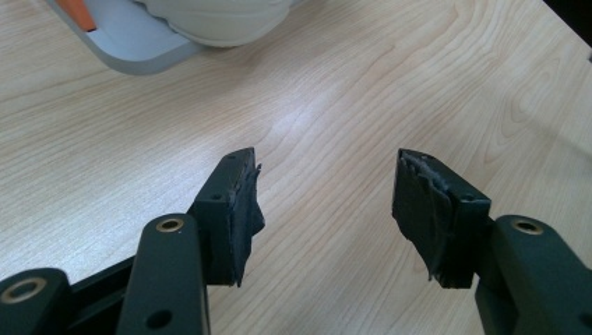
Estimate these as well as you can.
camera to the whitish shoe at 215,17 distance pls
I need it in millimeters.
Roughly 169 millimeters.
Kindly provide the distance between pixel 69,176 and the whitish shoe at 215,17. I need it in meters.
Roughly 0.113 meters.
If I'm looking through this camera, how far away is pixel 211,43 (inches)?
Roughly 7.3 inches.
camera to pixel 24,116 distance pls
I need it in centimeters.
Roughly 15.0 centimeters.
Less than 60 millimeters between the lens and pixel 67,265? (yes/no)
No.
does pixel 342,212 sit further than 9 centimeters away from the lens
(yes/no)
Yes.
